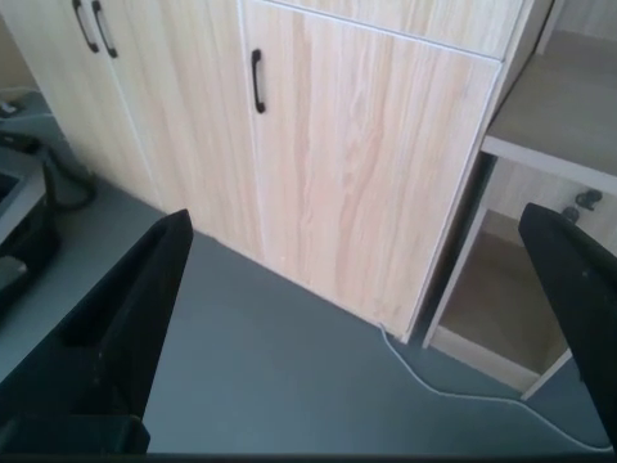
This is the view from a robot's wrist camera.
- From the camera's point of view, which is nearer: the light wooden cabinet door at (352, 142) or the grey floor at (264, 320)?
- The light wooden cabinet door
